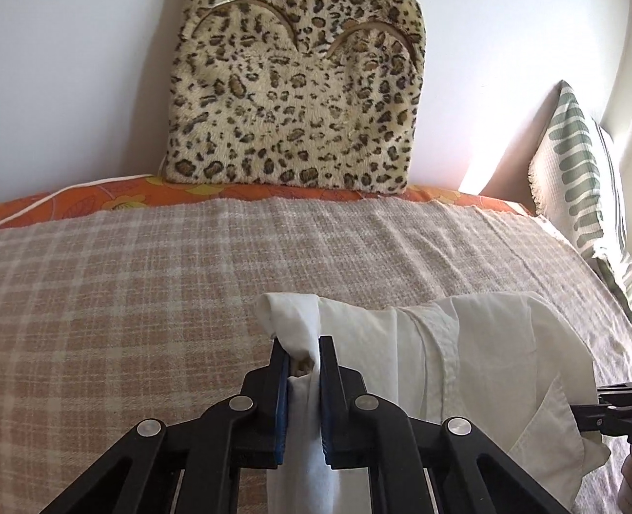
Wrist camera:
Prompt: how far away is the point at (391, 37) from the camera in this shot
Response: It's roughly 13.3in from the lens.

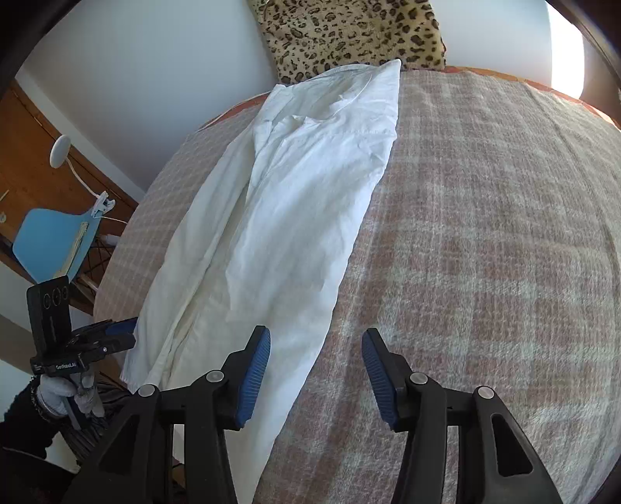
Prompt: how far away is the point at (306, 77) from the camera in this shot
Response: It's roughly 15.1in from the lens.

